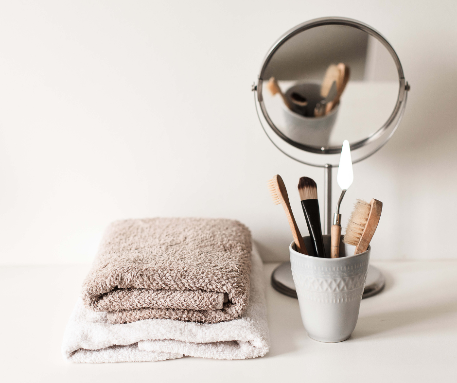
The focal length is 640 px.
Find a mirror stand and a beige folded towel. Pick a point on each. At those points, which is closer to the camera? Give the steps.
Mirror stand: pixel (325, 107), depth ~ 78.8 cm
Beige folded towel: pixel (171, 270), depth ~ 67.0 cm
Compare the depths: 67.0 < 78.8
Closer: beige folded towel
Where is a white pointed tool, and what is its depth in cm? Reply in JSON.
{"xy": [344, 185], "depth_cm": 66.4}
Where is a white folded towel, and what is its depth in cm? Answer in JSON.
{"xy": [169, 334], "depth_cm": 64.6}
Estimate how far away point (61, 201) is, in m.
0.886
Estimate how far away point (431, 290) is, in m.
0.786
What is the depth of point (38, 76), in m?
0.845
